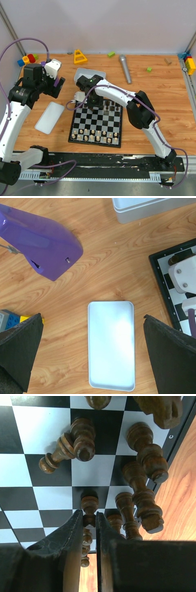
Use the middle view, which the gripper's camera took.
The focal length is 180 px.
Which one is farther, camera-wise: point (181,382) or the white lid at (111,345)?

white lid at (111,345)

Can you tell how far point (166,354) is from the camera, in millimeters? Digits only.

105

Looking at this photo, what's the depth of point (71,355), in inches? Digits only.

16.2

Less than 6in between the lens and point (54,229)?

Nope

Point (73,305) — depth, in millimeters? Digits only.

412

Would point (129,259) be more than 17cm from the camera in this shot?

Yep

